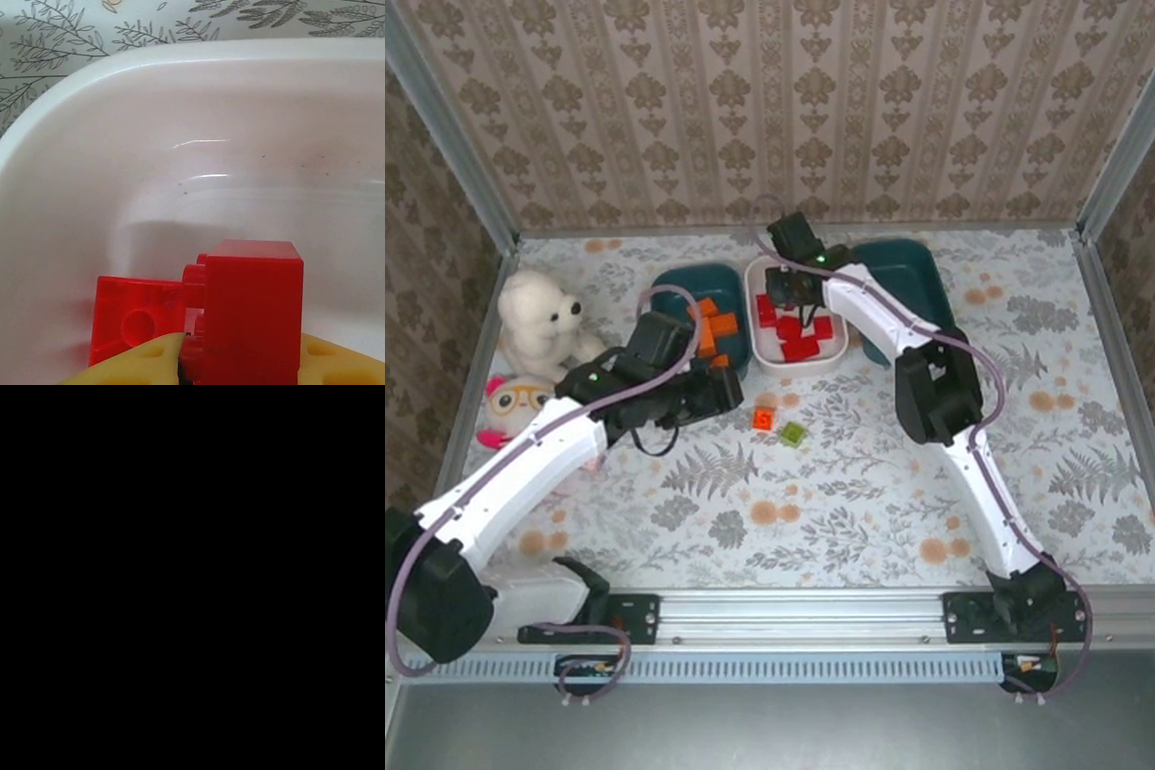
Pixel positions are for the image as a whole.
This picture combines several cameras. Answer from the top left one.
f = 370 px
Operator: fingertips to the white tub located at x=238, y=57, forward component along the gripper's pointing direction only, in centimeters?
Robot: I'd say 2.5 centimeters.
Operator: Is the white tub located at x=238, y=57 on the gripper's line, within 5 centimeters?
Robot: no
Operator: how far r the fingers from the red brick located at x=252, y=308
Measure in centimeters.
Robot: 3.0 centimeters.
